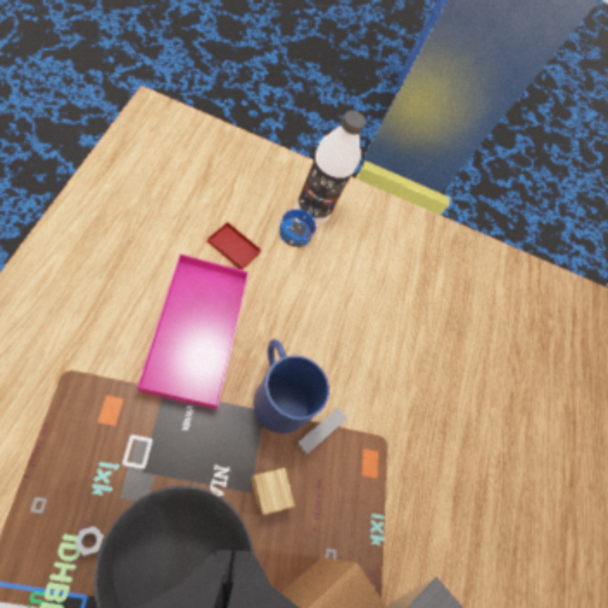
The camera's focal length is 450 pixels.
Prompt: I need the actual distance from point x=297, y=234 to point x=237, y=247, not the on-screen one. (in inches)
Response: 4.2 in.

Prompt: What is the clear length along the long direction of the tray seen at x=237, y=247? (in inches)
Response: 2.7 in.

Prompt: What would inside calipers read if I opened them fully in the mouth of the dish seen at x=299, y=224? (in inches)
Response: 2.2 in.

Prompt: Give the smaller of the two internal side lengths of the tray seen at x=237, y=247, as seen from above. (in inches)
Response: 1.7 in.

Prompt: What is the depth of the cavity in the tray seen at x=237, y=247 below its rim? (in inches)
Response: 0.4 in.

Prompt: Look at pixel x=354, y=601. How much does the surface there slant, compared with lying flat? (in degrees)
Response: 0°.

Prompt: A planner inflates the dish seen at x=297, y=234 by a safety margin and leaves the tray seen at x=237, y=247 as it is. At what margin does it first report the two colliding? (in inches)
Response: 1.8 in.

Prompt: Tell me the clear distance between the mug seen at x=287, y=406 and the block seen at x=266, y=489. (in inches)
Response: 1.9 in.

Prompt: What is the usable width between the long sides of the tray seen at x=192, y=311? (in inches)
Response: 3.9 in.

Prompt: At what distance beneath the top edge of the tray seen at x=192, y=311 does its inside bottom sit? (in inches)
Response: 0.8 in.

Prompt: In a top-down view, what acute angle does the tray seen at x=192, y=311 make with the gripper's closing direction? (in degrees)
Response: 81°.

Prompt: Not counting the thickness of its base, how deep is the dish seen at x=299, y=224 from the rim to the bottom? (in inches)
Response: 0.8 in.

